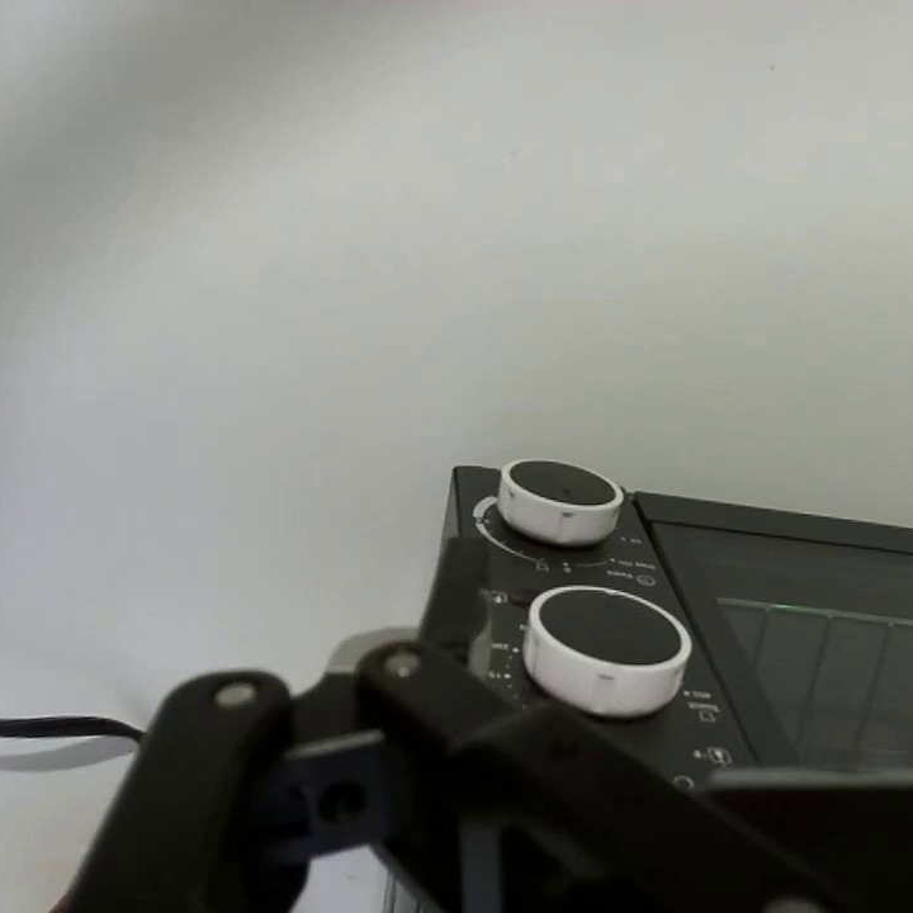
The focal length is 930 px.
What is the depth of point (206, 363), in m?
0.347
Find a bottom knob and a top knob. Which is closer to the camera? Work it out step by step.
Bottom knob: pixel (605, 642), depth ≈ 22.5 cm
Top knob: pixel (559, 502), depth ≈ 29.3 cm
Comparison: 22.5 < 29.3
Closer: bottom knob
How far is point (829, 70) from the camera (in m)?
0.356
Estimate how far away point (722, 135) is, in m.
0.356
